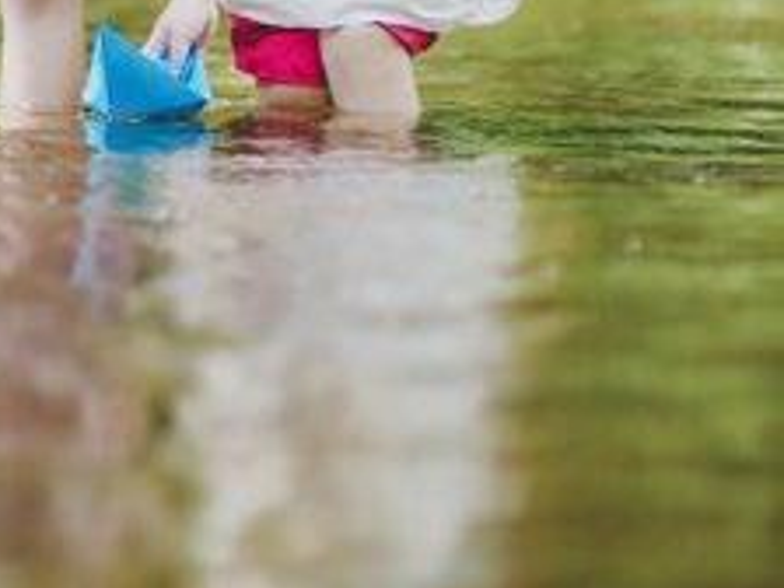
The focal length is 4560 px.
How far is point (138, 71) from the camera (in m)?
4.801
